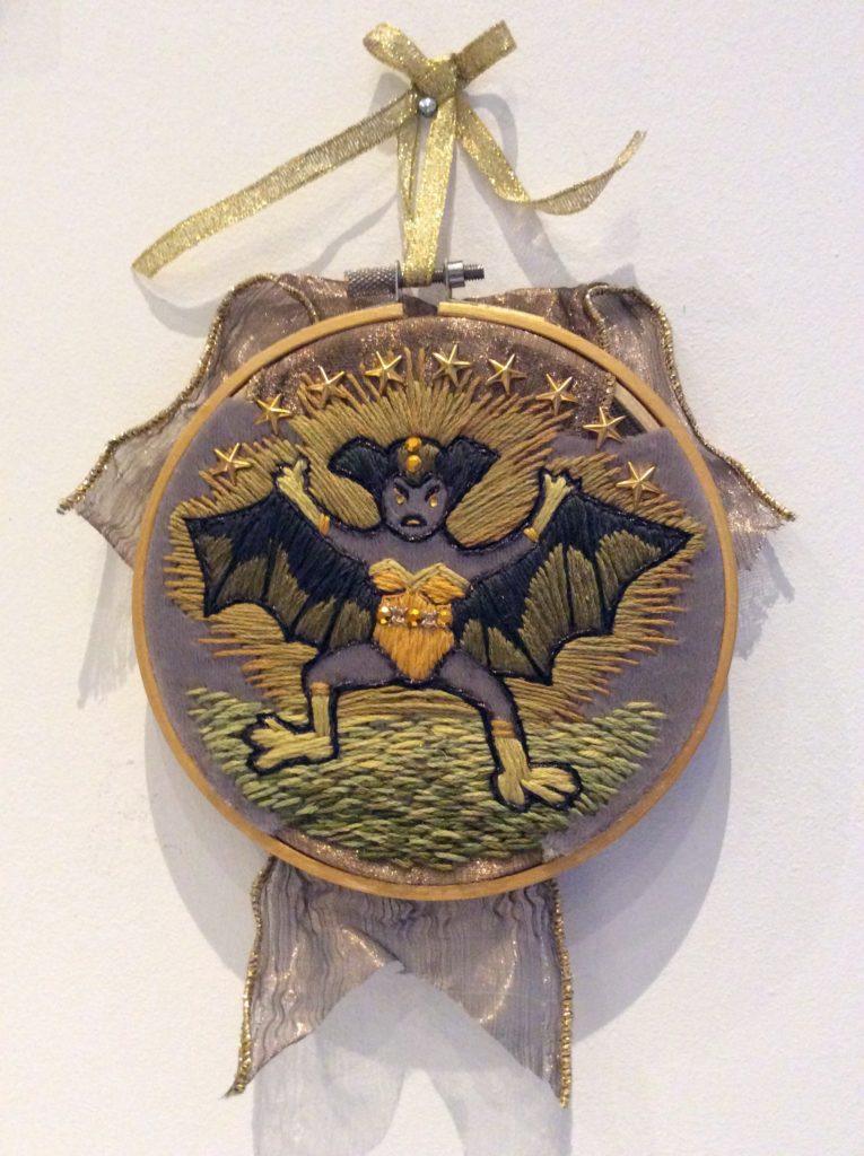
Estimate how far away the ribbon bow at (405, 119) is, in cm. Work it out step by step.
Edges: (134, 269), (641, 135)
Actual size ≈ 12.4 cm
Size in pixels = √((641 − 134)² + (269 − 135)²) = 524 px
Focal length ≈ 1070 px
Depth = focal length × actual size / size in pixels = 1070 × 12.4 / 524 = 25.3 cm
